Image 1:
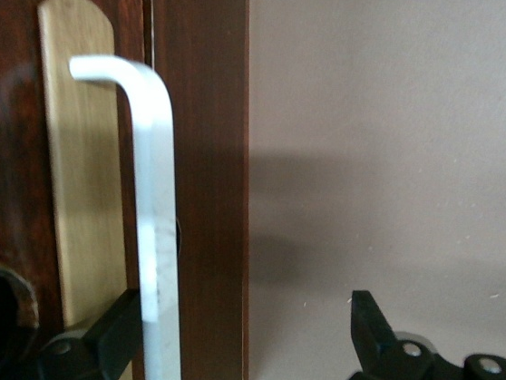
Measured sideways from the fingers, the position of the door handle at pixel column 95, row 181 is 5.4 cm left.
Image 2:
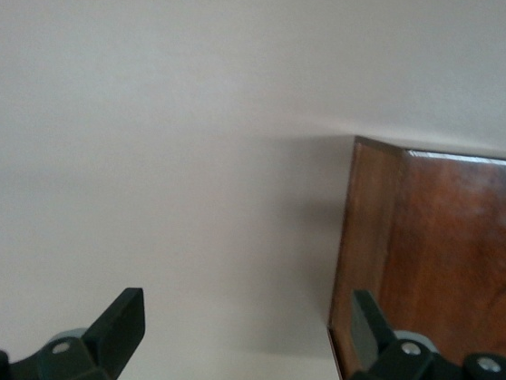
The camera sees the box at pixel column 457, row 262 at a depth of 37.8 cm.
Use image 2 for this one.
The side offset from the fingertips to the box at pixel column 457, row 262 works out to 21.4 cm right.
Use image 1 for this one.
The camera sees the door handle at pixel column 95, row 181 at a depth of 12.9 cm.
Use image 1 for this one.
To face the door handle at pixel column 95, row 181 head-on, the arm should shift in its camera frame up.
